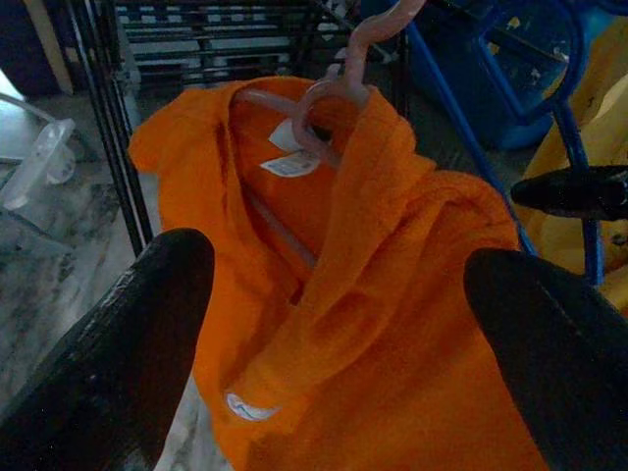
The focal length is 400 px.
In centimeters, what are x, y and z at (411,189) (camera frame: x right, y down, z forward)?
(2.3, -1.1, 9.8)

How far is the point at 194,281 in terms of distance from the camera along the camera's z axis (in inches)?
3.38

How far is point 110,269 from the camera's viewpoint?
0.90m

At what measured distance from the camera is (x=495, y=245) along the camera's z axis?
0.11 metres

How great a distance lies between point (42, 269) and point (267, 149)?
2.976 feet

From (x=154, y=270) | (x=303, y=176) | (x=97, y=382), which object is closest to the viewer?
(x=97, y=382)

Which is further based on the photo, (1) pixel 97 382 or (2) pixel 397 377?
(2) pixel 397 377

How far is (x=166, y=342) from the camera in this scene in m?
0.07

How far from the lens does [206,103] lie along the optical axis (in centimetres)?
19.1

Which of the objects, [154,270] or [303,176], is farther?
[303,176]

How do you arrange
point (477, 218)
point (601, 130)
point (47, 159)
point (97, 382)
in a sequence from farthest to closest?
point (47, 159)
point (601, 130)
point (477, 218)
point (97, 382)

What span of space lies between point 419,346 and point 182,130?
14.4 centimetres

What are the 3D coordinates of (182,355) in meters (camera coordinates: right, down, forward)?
(-0.027, 0.024, 0.078)

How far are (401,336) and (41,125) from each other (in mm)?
1340

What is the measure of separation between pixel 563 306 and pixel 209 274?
74 millimetres

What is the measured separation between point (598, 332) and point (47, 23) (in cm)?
139.2

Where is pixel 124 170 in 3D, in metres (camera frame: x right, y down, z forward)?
(-0.308, -0.103, 0.635)

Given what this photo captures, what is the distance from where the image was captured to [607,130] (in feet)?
1.54

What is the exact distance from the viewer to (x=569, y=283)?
0.07 m

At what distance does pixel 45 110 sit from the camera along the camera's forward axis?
3.876ft

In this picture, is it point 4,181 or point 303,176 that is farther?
point 4,181

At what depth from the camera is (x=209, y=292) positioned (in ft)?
0.32

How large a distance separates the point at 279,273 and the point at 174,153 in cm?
7.8
